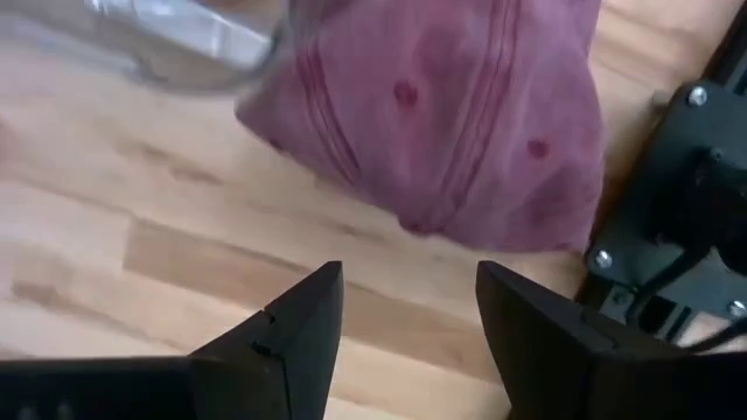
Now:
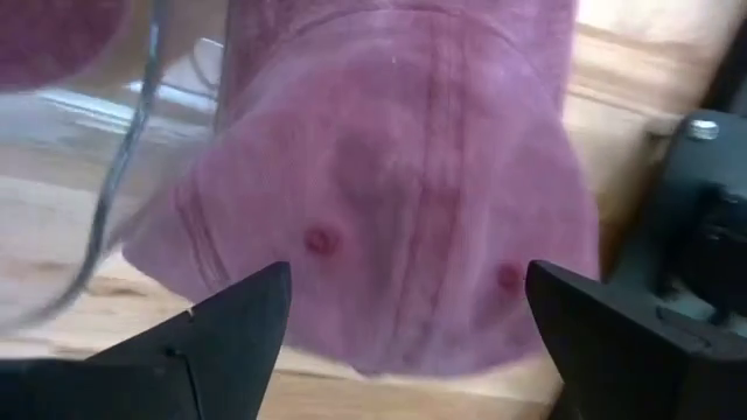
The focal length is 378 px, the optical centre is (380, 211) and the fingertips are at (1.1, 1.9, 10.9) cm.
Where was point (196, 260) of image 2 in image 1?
[308, 105]
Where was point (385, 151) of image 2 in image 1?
[460, 36]
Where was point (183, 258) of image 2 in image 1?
[297, 104]
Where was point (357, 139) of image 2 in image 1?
[440, 27]
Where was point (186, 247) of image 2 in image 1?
[300, 96]
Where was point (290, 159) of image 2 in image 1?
[391, 34]
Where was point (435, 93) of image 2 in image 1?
[498, 6]
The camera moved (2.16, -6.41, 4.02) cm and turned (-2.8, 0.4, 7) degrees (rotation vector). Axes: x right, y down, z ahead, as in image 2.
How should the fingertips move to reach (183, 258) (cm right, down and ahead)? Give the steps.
Match in image 1: (297, 104)
Lens distortion: small
Corrected for the turn = (297, 104) rotated by (2.8, -0.4, -7) degrees = (279, 95)
Parallax in y = 95 - 258 = -163 px
Pixels from centre = 95 - 211 = -116 px
Depth = (focal length * move down - pixels from centre * move ahead) / parallax = (378 * (-6.41) - (-116) * 4.02) / (-163) = (-2422.98 - (-466.32)) / (-163) = -1956.66 / (-163) = 12.0 cm
Right of the camera = (x - centre x) * depth / focal length = (183 - 380) * 12.0 / 378 = -6.3 cm
Down from the camera = (y - centre y) * depth / focal length = (258 - 211) * 12.0 / 378 = 1.5 cm
From the fingertips = (right, down, depth) - fingertips = (-6.3, 1.5, 12.0) - (1.1, 1.9, 10.9) = (-7.4, -0.4, 1.1) cm
Between the fingers? no
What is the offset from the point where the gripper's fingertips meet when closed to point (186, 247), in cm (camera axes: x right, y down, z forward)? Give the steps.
Match in image 1: (300, 96)
Lens distortion: small
Corrected for the turn = (300, 96) rotated by (2.8, -0.4, -7) degrees = (281, 86)
Parallax in y = 86 - 247 = -161 px
Pixels from centre = 86 - 211 = -125 px
Depth = (focal length * move down - pixels from centre * move ahead) / parallax = (378 * (-6.41) - (-125) * 4.02) / (-161) = (-2422.98 - (-502.5)) / (-161) = -1920.48 / (-161) = 11.9 cm
Right of the camera = (x - centre x) * depth / focal length = (186 - 380) * 11.9 / 378 = -6.1 cm
Down from the camera = (y - centre y) * depth / focal length = (247 - 211) * 11.9 / 378 = 1.1 cm
From the fingertips = (right, down, depth) - fingertips = (-6.1, 1.1, 11.9) - (1.1, 1.9, 10.9) = (-7.2, -0.8, 1.0) cm
Between the fingers? no
